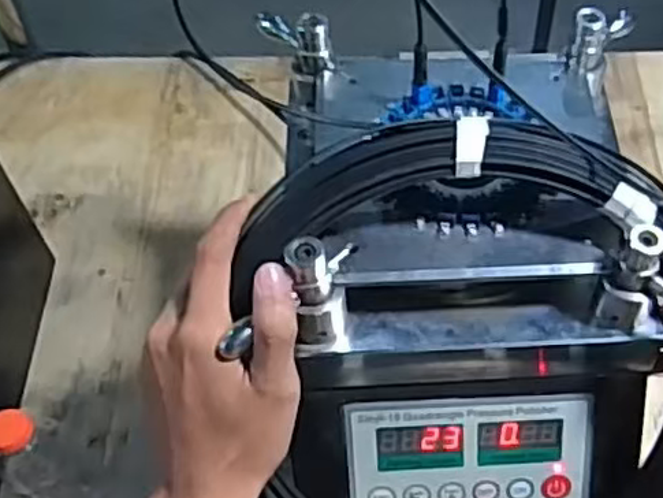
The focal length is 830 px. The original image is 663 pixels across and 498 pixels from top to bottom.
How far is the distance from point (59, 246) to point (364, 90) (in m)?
0.407

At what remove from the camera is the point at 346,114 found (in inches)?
20.33

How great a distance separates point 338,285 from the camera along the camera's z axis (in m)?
0.443

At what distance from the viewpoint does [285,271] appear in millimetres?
422

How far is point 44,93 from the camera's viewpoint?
3.116 ft

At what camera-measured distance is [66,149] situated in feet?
2.941

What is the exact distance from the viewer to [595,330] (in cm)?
45.9

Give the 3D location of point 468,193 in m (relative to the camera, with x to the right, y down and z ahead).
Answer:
(0.080, -0.031, 0.468)

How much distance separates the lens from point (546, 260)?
0.435 m

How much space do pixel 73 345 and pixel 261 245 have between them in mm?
380

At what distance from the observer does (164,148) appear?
88.7 centimetres

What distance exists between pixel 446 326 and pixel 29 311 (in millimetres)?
425

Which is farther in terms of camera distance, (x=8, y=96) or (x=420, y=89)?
(x=8, y=96)

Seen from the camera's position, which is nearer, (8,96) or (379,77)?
(379,77)

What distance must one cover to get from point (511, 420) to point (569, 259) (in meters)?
0.116

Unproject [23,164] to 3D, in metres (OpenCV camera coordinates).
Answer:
(-0.292, -0.080, 0.882)

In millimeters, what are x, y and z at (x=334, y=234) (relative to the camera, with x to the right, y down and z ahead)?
(5, -7, 456)

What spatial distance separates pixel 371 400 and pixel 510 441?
92 millimetres

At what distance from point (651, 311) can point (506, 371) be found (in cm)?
15.7

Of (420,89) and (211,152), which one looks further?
(211,152)

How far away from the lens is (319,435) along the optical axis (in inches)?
19.75
